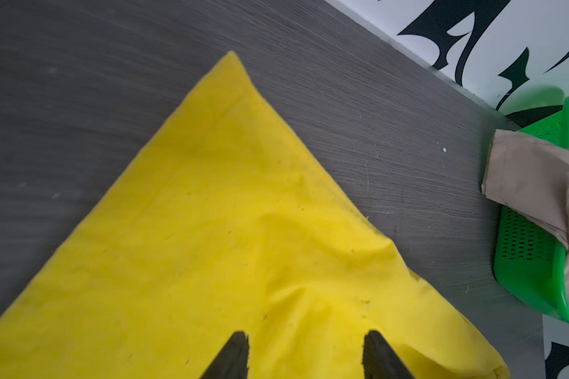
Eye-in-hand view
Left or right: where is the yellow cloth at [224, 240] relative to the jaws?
left

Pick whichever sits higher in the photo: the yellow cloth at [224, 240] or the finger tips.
the yellow cloth at [224, 240]

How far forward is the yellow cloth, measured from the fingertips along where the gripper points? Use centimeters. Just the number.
9.5

